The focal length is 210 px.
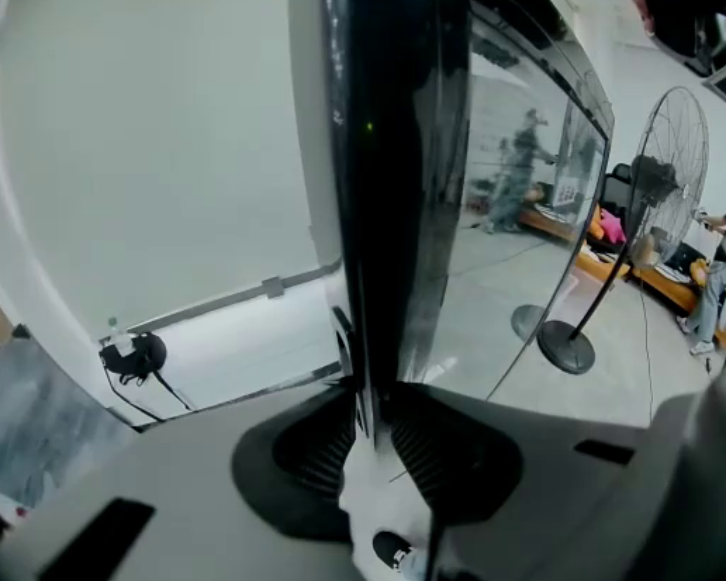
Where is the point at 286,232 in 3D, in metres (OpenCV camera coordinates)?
(-0.312, -0.232, 0.815)

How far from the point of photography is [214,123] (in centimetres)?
45.3

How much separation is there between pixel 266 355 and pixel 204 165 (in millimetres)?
712

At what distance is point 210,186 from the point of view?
562 millimetres

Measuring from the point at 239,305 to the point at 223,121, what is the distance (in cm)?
73.9

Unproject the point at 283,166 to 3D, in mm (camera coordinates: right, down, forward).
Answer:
(-281, -427, 648)

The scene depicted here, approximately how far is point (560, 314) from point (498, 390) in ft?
2.729

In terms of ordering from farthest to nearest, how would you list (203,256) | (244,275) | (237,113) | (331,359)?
(331,359)
(244,275)
(203,256)
(237,113)

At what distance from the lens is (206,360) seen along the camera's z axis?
0.713 metres

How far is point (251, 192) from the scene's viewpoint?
649 mm

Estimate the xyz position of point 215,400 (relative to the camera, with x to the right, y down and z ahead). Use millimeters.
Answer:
(-658, 493, 791)

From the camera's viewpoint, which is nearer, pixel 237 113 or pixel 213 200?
pixel 237 113

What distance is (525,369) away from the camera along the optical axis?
0.914m

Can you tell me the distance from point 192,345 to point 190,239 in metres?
0.436

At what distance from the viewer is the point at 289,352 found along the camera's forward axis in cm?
83.2

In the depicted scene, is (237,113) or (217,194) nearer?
(237,113)

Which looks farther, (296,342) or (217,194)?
(296,342)

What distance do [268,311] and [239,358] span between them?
22.7 cm

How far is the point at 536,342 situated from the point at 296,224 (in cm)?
143.9

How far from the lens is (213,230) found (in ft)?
2.151

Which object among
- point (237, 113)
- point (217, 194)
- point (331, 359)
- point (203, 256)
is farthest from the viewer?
point (331, 359)

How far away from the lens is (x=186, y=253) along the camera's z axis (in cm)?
64.8

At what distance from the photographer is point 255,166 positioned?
601 millimetres
